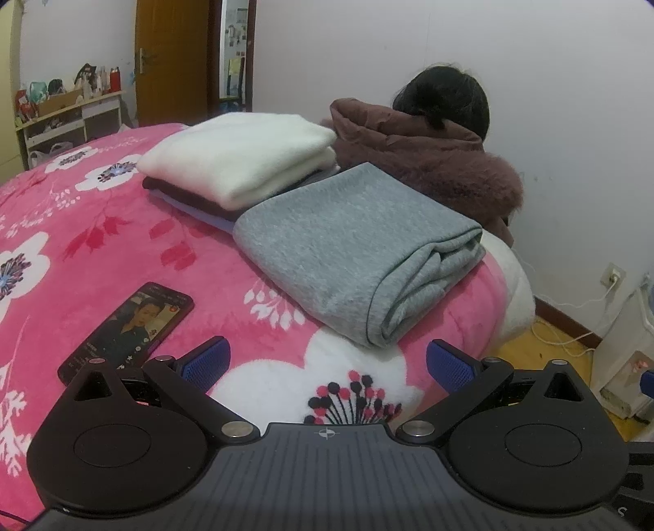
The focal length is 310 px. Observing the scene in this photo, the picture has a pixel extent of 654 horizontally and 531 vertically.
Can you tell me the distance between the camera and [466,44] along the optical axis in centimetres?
82.9

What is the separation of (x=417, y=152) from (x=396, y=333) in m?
0.32

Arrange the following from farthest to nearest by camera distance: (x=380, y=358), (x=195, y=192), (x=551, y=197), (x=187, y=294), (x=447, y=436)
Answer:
1. (x=551, y=197)
2. (x=195, y=192)
3. (x=187, y=294)
4. (x=380, y=358)
5. (x=447, y=436)

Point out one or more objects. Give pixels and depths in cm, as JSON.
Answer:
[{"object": "dark garment", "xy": [184, 196], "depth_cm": 41.5}, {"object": "grey garment", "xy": [352, 249], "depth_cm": 33.1}, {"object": "phone", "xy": [127, 331], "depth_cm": 25.0}, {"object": "white sweater", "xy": [241, 163], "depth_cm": 35.3}, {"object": "pink floral blanket", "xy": [102, 245], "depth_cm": 37.0}]

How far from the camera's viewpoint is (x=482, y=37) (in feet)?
2.53

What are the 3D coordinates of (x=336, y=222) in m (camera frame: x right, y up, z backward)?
(0.009, 0.054, -0.361)

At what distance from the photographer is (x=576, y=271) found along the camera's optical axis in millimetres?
886

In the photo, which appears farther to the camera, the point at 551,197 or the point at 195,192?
the point at 551,197

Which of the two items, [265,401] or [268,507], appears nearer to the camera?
[268,507]

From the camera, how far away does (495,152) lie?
96.6cm

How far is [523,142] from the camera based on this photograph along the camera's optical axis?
2.856 feet

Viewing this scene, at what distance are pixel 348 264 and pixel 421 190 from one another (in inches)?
8.92

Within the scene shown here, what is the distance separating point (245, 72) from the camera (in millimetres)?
1747

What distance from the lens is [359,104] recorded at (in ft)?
1.65

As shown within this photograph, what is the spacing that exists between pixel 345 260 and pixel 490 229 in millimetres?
370

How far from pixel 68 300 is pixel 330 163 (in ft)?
1.40

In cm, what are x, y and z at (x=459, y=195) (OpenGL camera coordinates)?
(20.7, 11.5, -44.6)

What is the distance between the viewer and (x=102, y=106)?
1.42m
